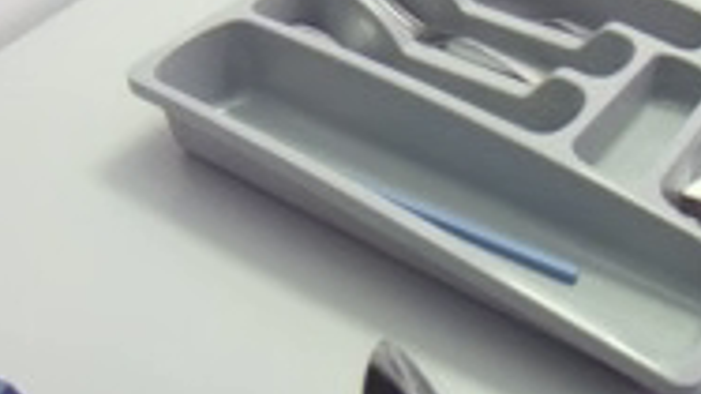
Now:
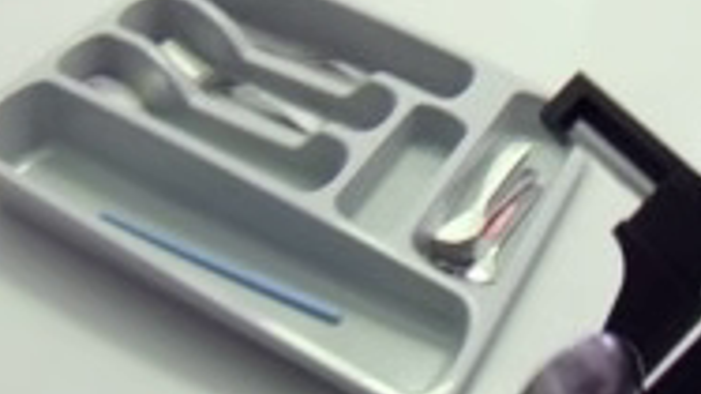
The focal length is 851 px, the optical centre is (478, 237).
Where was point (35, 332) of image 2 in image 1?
[220, 283]
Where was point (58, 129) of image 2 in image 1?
[254, 76]
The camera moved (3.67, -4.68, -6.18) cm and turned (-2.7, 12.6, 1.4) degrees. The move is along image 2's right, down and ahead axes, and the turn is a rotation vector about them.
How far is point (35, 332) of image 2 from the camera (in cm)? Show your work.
In image 1: (220, 283)
Lens distortion: too large to triangulate
Depth by eye ≈ 45.0 cm
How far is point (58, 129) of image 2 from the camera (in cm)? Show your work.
In image 1: (254, 76)
Lens distortion: too large to triangulate
Depth by eye ≈ 53.8 cm
